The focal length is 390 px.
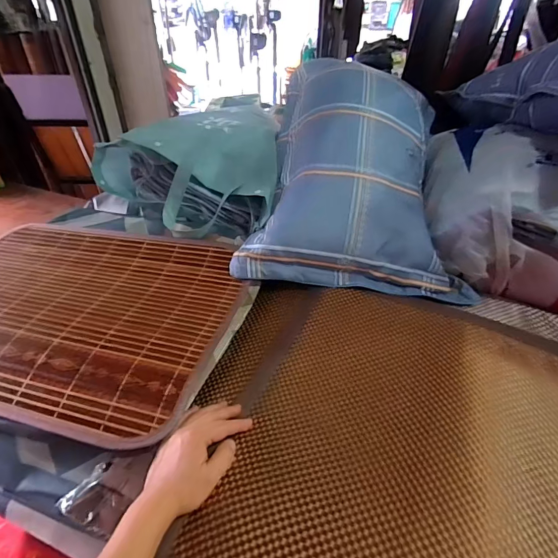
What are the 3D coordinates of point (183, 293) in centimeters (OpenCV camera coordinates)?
(-16.8, 2.4, 65.5)

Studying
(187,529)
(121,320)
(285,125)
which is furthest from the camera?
(285,125)

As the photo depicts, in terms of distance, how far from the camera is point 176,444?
0.43 meters

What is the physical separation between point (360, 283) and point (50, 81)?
141.0 cm

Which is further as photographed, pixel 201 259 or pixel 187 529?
pixel 201 259

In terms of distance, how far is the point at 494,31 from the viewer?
0.93 m

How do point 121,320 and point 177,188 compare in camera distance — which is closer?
point 121,320

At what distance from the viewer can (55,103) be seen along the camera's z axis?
1391 mm

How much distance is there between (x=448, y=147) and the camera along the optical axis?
2.576 feet

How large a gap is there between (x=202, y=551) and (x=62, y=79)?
1.59 metres

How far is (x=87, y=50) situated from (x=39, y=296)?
754 mm

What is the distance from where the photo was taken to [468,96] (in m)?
0.93

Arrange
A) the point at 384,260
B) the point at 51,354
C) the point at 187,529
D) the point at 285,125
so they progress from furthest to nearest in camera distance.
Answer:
the point at 285,125, the point at 384,260, the point at 51,354, the point at 187,529

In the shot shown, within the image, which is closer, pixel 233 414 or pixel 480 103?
pixel 233 414

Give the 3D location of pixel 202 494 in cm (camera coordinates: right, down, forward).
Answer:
(-8.3, 22.6, 40.7)

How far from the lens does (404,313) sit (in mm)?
641

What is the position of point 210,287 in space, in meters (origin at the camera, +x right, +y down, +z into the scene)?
(-0.122, 0.013, 0.663)

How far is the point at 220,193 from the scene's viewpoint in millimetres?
772

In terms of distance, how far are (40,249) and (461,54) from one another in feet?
3.57

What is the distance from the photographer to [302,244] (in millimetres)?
668

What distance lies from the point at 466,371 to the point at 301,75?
77.9 cm

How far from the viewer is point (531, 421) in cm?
50.8

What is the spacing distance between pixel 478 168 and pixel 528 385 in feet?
1.12
